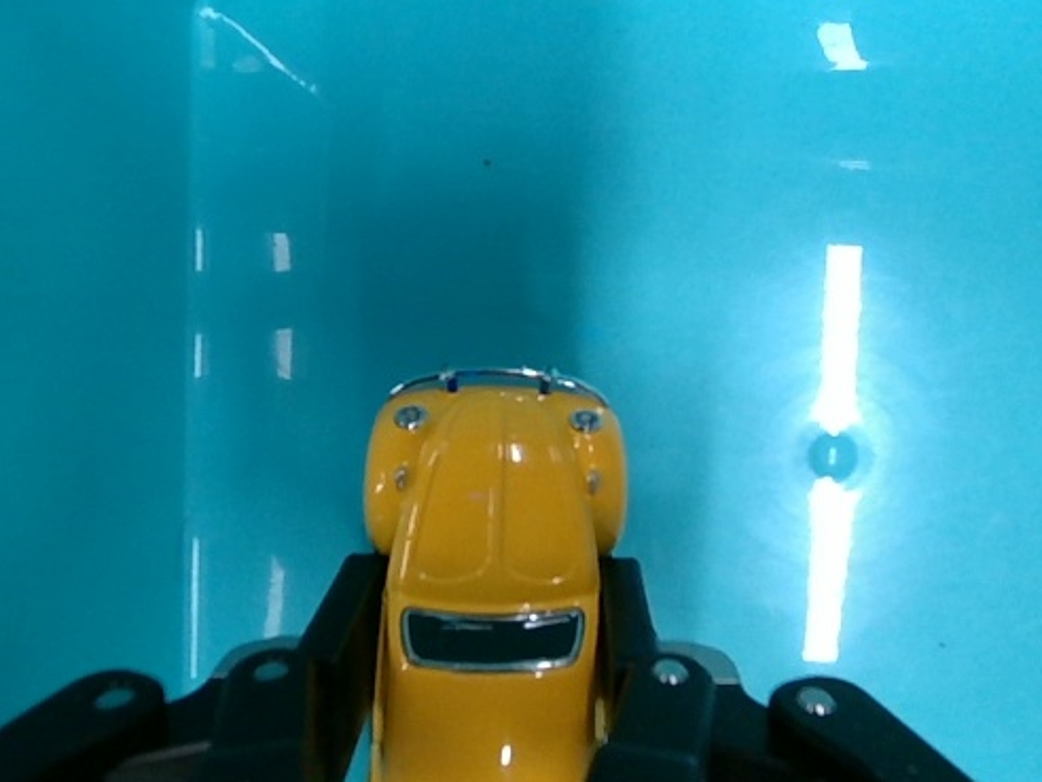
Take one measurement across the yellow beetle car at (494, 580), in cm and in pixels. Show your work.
Physical size ≈ 3.4 cm
Edge pixels: (386, 580), (598, 580)
Apparent size = 598 - 386 = 212 px
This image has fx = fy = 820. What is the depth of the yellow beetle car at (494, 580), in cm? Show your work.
Depth = focal length × physical size / apparent size = 820 × 3.4 / 212 = 13.2 cm
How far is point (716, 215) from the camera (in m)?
0.182
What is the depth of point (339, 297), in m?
0.188
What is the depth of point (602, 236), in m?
0.184
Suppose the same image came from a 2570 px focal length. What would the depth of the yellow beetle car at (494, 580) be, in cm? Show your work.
Depth = focal length × physical size / apparent size = 2570 × 3.4 / 212 = 41.2 cm
